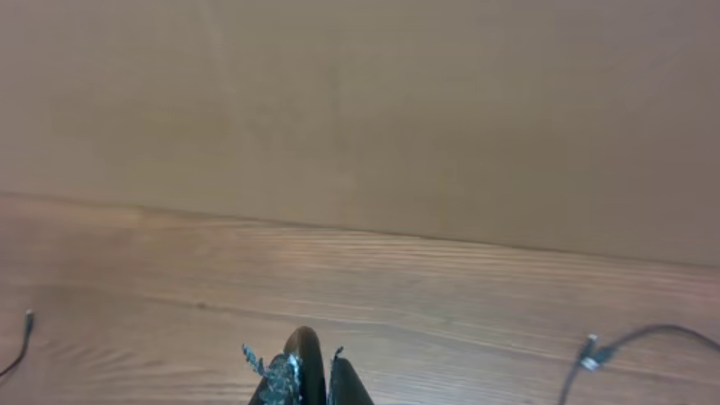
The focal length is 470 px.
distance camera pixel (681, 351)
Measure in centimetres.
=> 61.3 cm
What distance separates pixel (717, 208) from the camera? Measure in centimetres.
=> 61.0 cm
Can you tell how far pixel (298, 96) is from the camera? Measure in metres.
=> 0.576 m
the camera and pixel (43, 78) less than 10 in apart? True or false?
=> false
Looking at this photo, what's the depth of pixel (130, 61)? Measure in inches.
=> 22.5 in
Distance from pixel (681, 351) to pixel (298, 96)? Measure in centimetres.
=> 57.8 cm
